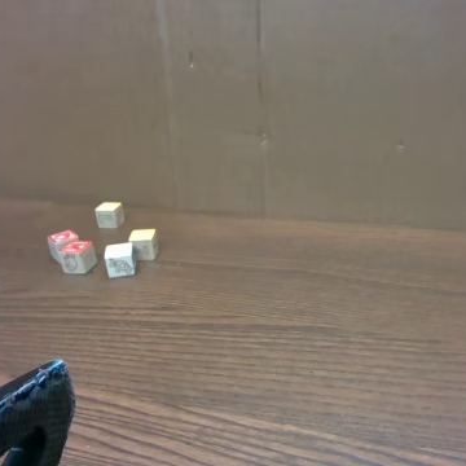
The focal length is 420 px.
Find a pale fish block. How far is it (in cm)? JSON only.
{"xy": [122, 266], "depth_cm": 49.4}
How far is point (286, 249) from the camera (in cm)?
55.5
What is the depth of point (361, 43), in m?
0.52
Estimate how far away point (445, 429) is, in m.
0.30
